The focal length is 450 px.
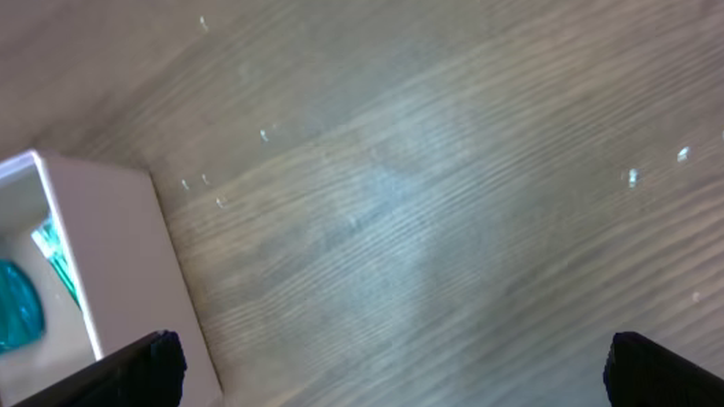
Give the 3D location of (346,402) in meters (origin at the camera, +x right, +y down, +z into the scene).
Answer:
(-0.011, 0.146, 0.331)

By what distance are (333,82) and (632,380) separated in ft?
0.994

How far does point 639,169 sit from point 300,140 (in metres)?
0.248

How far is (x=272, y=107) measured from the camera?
0.355 m

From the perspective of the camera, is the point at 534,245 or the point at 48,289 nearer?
the point at 534,245

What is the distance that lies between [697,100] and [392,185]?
22.3cm

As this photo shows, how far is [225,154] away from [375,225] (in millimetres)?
134

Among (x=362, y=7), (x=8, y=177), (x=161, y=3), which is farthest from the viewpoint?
(x=161, y=3)

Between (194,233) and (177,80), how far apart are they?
0.418ft

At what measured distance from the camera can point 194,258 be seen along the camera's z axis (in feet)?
1.183

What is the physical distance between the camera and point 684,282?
0.290 metres

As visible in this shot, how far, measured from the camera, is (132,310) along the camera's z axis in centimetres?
29.2

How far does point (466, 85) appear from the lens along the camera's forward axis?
0.326 m

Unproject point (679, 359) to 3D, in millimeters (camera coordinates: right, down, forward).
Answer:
(55, 27, 73)

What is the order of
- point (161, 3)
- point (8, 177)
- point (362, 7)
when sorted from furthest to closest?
point (161, 3) > point (362, 7) > point (8, 177)

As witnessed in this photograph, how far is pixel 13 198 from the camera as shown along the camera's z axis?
0.321 metres

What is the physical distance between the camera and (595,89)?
0.308m

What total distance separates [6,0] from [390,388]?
1.544ft

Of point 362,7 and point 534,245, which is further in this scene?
point 362,7

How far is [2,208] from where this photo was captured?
33.3 centimetres

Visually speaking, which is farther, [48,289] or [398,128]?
[48,289]

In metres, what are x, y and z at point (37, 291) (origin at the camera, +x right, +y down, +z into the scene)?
(-0.268, 0.072, 0.383)

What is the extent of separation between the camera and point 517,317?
0.310 m
